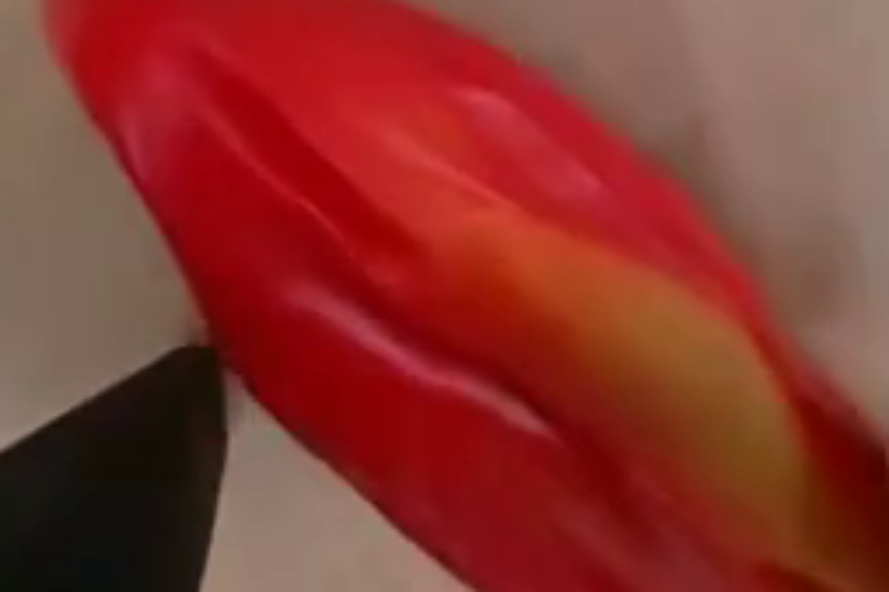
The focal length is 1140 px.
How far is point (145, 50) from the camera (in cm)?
8.7
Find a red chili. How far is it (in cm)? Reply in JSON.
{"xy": [519, 380], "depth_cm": 9.3}
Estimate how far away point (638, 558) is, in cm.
9.8
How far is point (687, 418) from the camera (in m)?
0.10
